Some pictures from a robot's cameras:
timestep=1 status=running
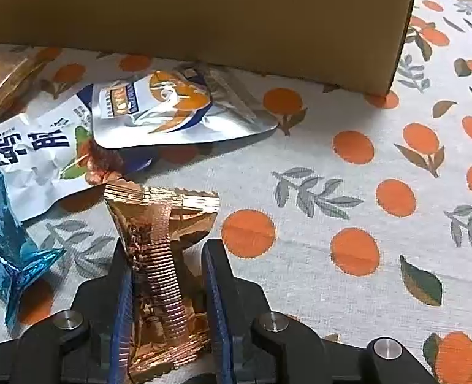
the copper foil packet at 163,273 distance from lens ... 10.8 centimetres.
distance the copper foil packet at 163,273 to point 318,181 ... 8.1 centimetres.
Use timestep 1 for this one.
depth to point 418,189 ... 15.6 centimetres.
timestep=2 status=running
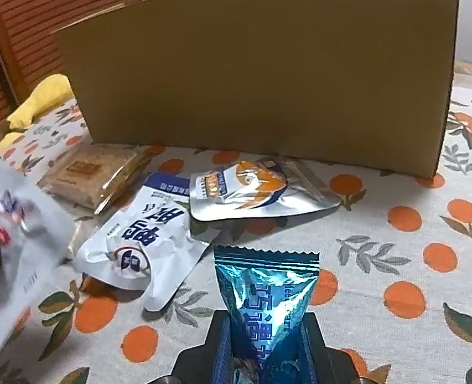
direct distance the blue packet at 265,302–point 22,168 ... 34.4 centimetres.
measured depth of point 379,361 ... 11.4 centimetres.
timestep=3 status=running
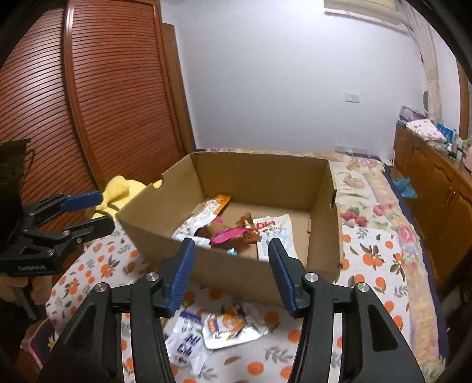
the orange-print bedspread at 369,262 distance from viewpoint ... 23.5 centimetres.
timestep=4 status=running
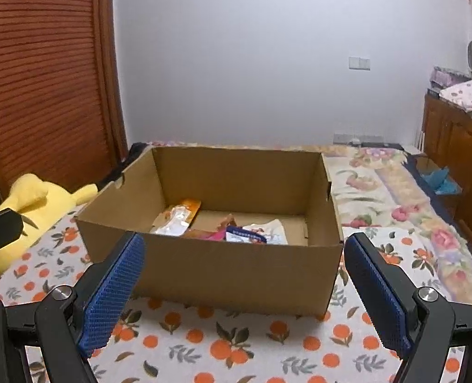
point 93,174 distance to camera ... 122.9 centimetres.
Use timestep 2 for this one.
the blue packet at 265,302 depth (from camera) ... 10.8 centimetres.
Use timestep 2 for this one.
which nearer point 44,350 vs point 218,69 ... Point 44,350.
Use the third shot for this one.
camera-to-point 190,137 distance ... 218.9 centimetres.
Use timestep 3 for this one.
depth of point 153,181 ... 109.8 centimetres.
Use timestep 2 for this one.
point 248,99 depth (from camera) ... 21.9 centimetres.
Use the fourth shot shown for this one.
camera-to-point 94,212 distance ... 34.8 centimetres.
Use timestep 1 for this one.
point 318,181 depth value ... 15.8 centimetres.
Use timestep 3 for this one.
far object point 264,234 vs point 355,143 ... Point 355,143.
